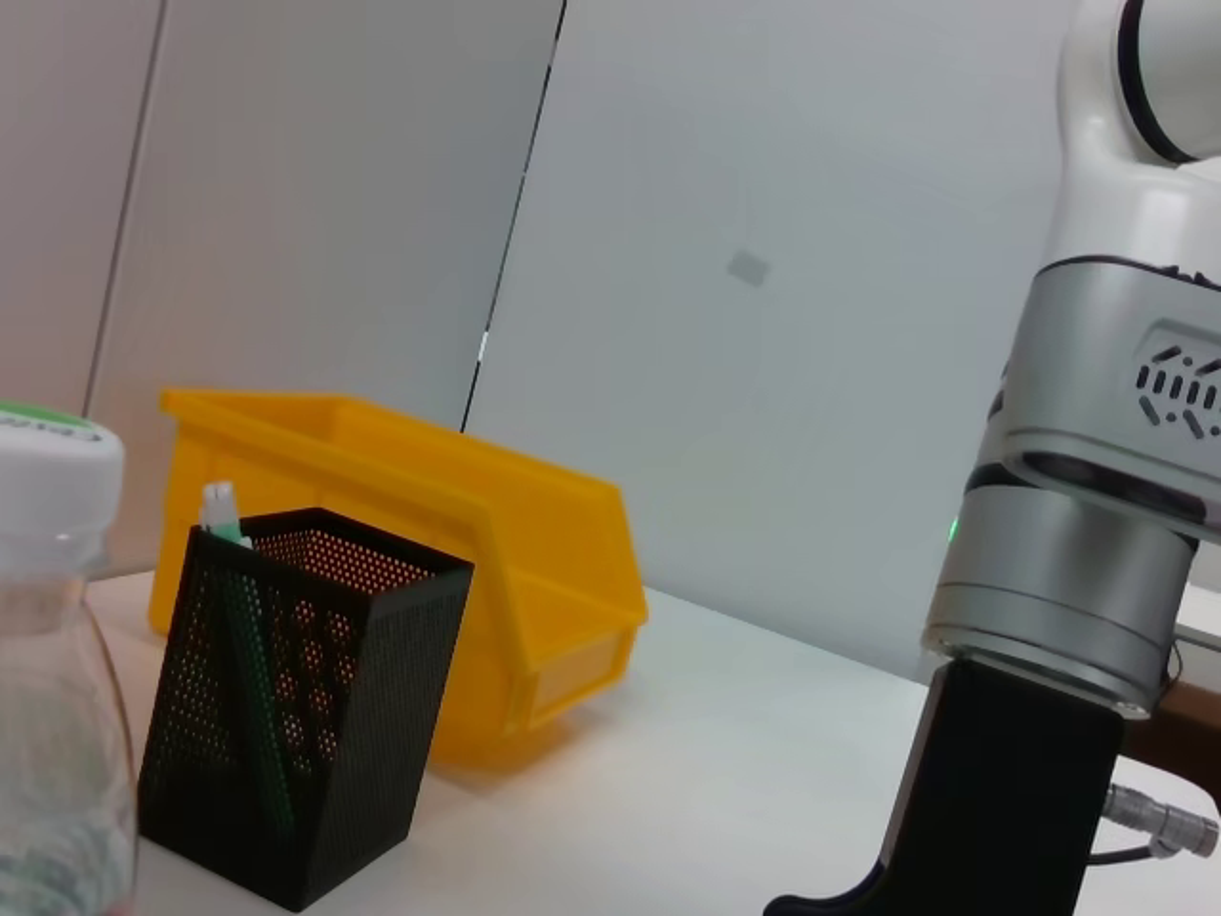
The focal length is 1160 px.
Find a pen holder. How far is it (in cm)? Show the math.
Position in the image: (294, 733)
Edges: (160, 673), (432, 742)
Apparent span = √((432 - 160)² + (742 - 673)²) = 281 px
Real span ≈ 9.9 cm
Distance = focal length · real span / apparent span = 1160 · 9.9 / 281 = 40.9 cm
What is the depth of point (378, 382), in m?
0.830
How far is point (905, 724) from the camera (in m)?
0.733
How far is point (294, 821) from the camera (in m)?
0.374
